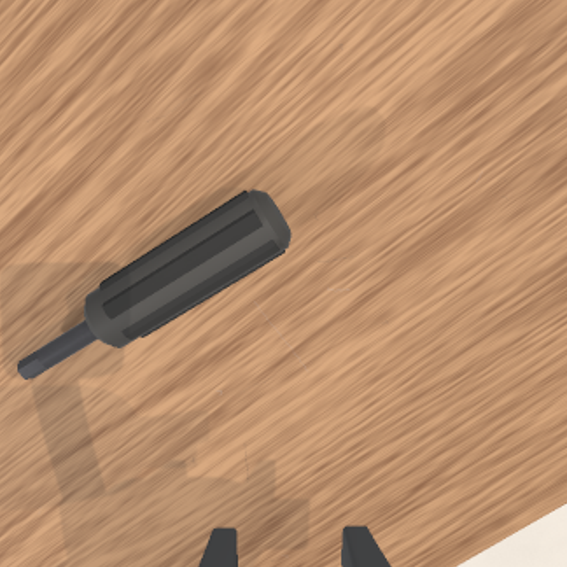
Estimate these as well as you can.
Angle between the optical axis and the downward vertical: 18°
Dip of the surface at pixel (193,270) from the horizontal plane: 7°
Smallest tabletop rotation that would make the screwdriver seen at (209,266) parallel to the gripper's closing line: 32°
